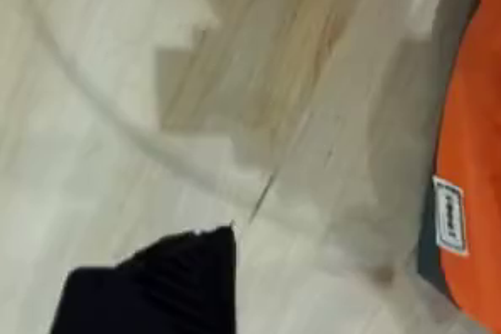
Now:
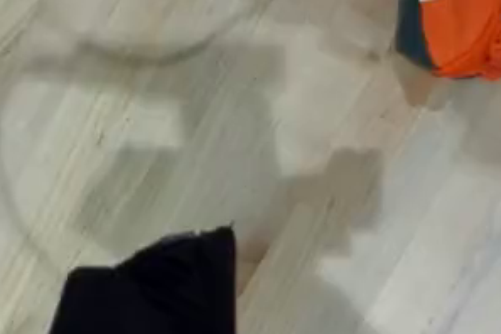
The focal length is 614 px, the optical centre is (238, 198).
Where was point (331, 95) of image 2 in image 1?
[334, 317]
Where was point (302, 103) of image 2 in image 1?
[300, 329]
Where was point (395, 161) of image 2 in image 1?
out of view
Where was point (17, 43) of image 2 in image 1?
out of view
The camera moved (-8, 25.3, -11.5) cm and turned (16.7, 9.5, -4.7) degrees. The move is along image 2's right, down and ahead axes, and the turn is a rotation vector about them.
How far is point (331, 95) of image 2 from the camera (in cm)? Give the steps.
Same point in image 1: (334, 317)
Lens distortion: small
With the camera's turn undone = (334, 317) rotated by (-16.7, -9.5, 4.7) degrees = (217, 522)
Shift in y = 522 - 95 = 427 px
Pixels from centre = 522 - 198 = 324 px
Depth = (focal length * move down - pixels from centre * move ahead) / shift = (614 * 25.3 - 324 * (-11.5)) / 427 = (15534.2 - (-3726)) / 427 = 19260.2 / 427 = 45.1 cm
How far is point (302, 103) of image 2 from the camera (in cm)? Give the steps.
Same point in image 1: (300, 329)
Lens distortion: small
With the camera's turn undone = (300, 329) rotated by (-16.7, -9.5, 4.7) degrees = (178, 536)
Shift in y = 536 - 103 = 433 px
Pixels from centre = 536 - 198 = 338 px
Depth = (focal length * move down - pixels from centre * move ahead) / shift = (614 * 25.3 - 338 * (-11.5)) / 433 = (15534.2 - (-3887)) / 433 = 19421.2 / 433 = 44.9 cm
